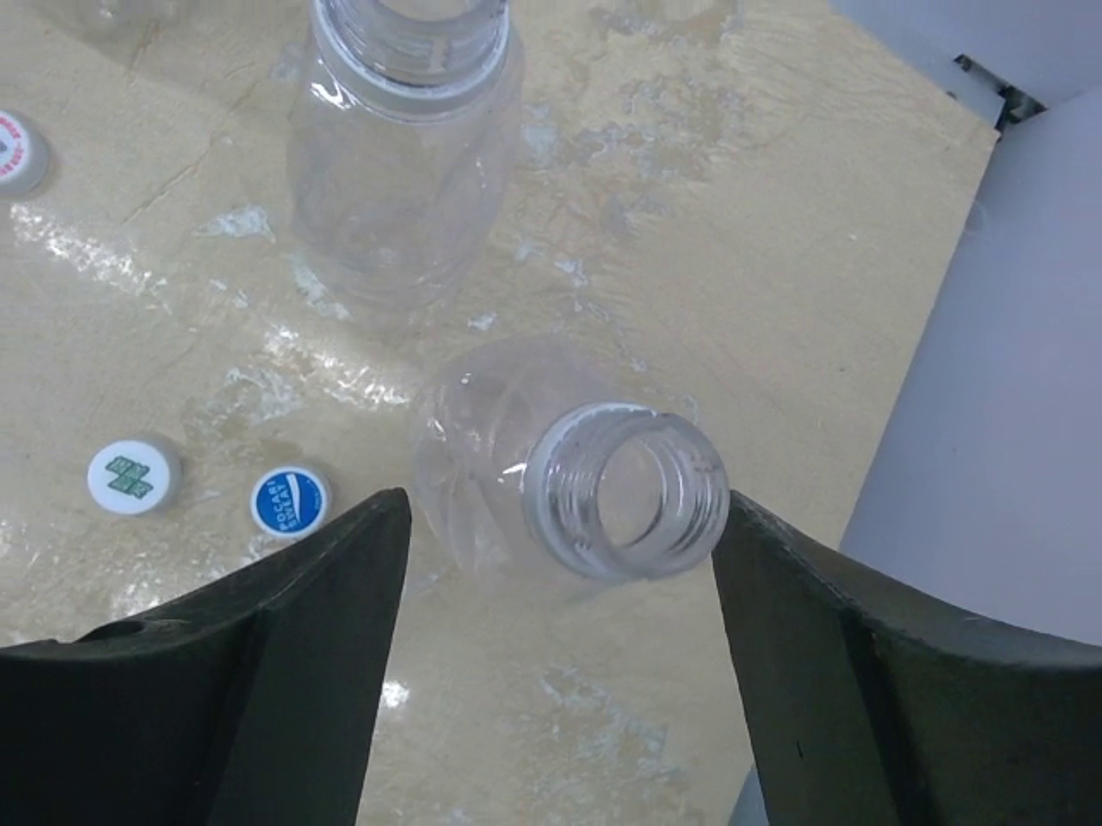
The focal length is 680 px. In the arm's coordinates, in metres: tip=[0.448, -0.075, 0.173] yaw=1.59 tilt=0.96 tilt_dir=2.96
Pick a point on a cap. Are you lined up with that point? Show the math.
Cap: at (135, 472)
Where the gripper would land, going straight down: (465, 483)
Error right in the image ≈ -0.129 m
Error up in the image ≈ 0.006 m
Image right, in the arm's axes = (cos(yaw), sin(yaw)) = (cos(1.59), sin(1.59)) = (-0.019, 1.000)
Image up, in the arm's axes = (-sin(yaw), cos(yaw)) = (-1.000, -0.019)
Move = error right × image right + error up × image up = -0.129 × (-0.019, 1.000) + 0.006 × (-1.000, -0.019) = (-0.004, -0.129) m
New position = tip + move = (0.448, -0.075) + (-0.004, -0.129) = (0.444, -0.204) m
Distance to move = √((-0.004)² + (-0.129)²) = 0.129 m
Lined up (within 0.02 m)? 0.129 ≥ 0.02, so no
